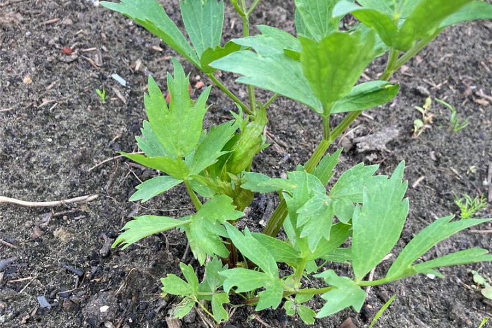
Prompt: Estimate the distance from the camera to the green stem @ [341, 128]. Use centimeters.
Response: 44.8 centimeters.

